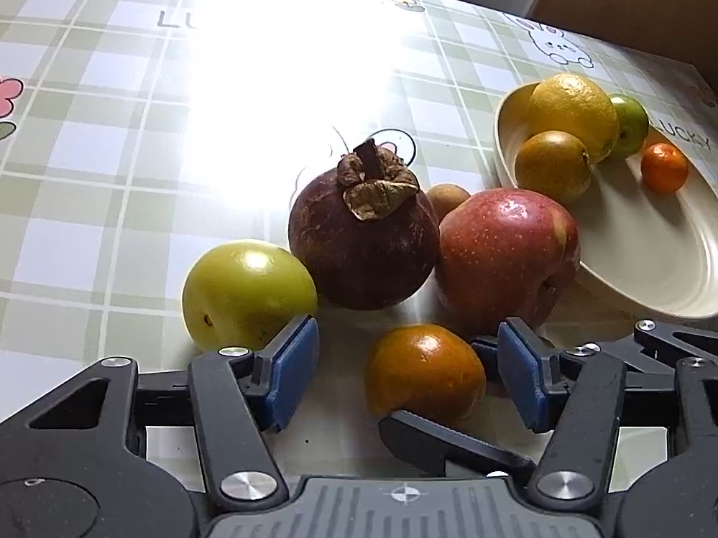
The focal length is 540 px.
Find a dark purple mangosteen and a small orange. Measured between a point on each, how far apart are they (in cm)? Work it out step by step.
Dark purple mangosteen: at (364, 244), depth: about 19.0 cm
Small orange: at (425, 371), depth: about 16.9 cm
Gap in the image plane: about 4.5 cm
Depth gap = 19.0 - 16.9 = 2.1 cm
Distance = sqrt(gap in the image plane^2 + depth gap^2) = sqrt(4.5^2 + 2.1^2) = 5.0 cm
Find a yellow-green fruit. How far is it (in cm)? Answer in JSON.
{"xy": [246, 294], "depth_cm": 16.0}
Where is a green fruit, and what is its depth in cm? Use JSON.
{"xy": [630, 126], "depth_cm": 34.5}
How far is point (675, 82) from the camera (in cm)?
56.6
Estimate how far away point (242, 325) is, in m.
0.158
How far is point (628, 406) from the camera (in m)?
0.095
